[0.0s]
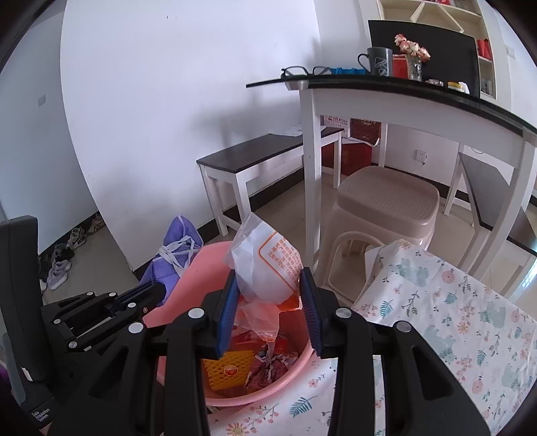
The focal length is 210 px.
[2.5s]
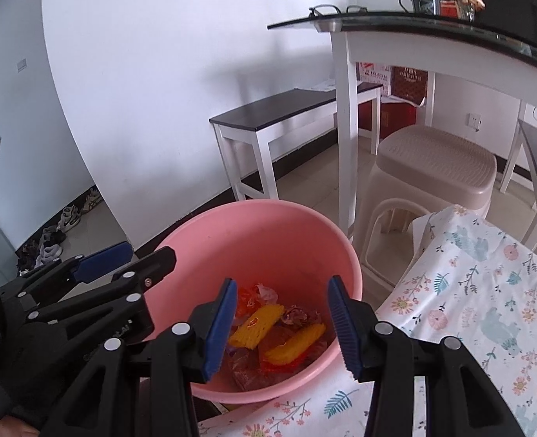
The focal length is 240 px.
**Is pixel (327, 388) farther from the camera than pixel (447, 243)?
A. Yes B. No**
B

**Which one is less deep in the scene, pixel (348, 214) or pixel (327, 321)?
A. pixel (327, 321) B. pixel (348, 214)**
A

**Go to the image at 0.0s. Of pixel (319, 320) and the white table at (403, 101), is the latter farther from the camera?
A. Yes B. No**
A

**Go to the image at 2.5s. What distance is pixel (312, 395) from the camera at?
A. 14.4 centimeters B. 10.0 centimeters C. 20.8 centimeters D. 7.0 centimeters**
A

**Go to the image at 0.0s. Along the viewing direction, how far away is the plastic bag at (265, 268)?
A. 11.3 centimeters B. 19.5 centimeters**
A

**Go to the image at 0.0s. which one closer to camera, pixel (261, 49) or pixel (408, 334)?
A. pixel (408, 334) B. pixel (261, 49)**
A

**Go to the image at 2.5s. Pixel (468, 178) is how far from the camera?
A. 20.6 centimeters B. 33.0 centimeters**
B

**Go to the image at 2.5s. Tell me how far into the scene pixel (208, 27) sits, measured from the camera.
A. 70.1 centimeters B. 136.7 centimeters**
A

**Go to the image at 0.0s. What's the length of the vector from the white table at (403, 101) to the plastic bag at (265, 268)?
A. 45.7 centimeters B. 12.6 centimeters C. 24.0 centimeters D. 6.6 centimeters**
A

